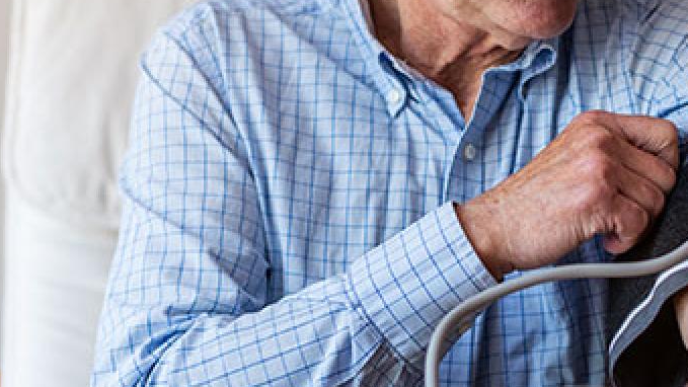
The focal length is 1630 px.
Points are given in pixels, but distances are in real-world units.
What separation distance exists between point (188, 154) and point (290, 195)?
0.08 m

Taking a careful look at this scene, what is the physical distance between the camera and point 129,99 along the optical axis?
156 cm

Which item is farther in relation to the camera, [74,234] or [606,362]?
[74,234]

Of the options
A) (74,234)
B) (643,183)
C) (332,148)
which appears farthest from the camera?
(74,234)

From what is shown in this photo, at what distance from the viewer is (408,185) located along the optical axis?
4.11 ft

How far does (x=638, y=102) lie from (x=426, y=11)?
0.18m

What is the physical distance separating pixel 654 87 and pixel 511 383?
9.9 inches

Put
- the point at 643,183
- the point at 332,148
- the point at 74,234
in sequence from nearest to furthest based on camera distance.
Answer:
the point at 643,183, the point at 332,148, the point at 74,234

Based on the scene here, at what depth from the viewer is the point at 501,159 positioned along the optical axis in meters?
1.26

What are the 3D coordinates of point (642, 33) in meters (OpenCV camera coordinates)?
(0.24, -0.13, 1.28)

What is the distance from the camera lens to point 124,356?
3.72 ft

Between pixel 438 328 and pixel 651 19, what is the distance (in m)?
0.48

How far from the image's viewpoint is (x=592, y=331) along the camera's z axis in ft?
4.04

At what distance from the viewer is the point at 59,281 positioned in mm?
1547

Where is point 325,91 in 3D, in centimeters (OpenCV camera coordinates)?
(-1, -8, 128)

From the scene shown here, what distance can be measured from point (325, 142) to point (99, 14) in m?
0.40

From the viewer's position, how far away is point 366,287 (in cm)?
106

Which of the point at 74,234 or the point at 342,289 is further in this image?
the point at 74,234

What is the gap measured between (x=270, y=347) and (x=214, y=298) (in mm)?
82

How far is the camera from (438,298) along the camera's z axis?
104cm

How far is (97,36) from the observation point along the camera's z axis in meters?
1.57

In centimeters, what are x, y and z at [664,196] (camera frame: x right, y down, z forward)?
(21, 0, 105)
